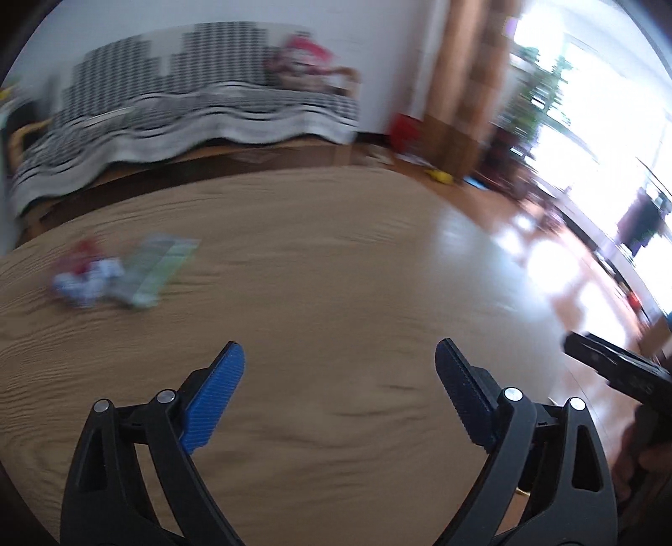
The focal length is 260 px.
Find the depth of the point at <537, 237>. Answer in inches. 62 inches
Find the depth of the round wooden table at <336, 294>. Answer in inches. 10 inches
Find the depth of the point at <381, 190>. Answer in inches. 17 inches
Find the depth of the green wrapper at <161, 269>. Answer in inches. 8 inches
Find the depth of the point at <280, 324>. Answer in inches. 9 inches
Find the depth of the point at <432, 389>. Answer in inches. 8 inches
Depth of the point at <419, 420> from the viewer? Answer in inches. 7 inches
